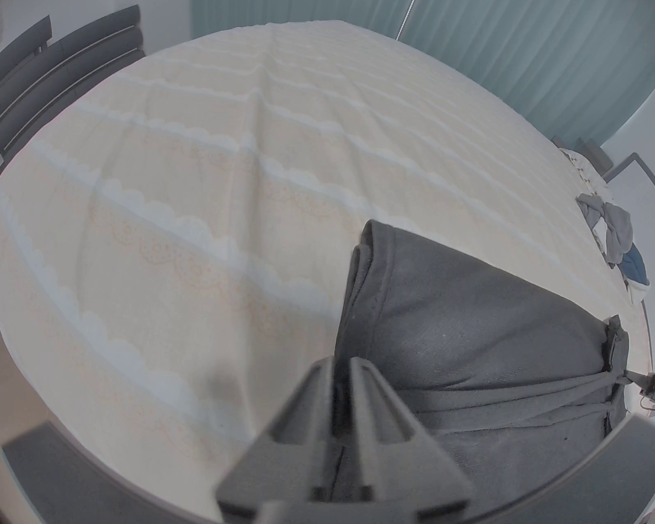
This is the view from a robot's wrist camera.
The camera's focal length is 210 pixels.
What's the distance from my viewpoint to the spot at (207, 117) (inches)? 6.2 in.
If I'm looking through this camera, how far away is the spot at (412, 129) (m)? Looks like 0.220 m.
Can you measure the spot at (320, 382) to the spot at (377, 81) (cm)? Roughly 40.5 cm.
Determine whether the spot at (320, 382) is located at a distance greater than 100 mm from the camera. no
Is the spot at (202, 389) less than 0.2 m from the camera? yes
